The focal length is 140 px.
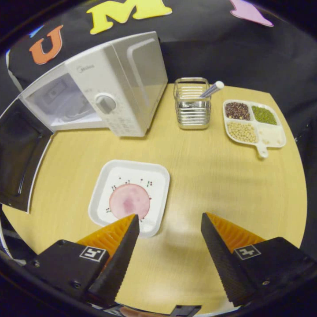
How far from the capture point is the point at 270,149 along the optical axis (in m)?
0.247

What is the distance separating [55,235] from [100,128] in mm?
371

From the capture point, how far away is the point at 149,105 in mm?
301

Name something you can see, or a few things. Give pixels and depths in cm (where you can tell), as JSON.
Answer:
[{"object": "wire holder", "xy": [191, 103]}, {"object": "pink round food", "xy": [129, 200], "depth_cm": 25.3}, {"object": "microwave", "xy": [114, 88], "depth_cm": 19.1}, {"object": "white square plate", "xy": [154, 174], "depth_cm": 27.4}]

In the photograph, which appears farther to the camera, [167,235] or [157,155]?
[157,155]

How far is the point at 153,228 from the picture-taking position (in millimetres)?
220

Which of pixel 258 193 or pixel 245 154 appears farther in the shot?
pixel 245 154

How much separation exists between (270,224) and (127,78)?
0.392 metres

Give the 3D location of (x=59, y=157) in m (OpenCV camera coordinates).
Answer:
(-0.317, -0.008, 0.373)

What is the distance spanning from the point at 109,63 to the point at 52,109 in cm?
38.1

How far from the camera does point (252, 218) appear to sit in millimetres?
191

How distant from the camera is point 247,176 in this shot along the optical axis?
9.23 inches

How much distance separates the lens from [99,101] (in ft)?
0.695

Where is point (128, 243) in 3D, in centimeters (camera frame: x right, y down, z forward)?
(-2.6, 7.9, 9.6)

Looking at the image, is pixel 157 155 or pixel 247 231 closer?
pixel 247 231

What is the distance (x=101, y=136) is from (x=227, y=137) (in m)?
0.325

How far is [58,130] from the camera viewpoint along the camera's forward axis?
42.6 cm

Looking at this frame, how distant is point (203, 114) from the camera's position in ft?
0.953
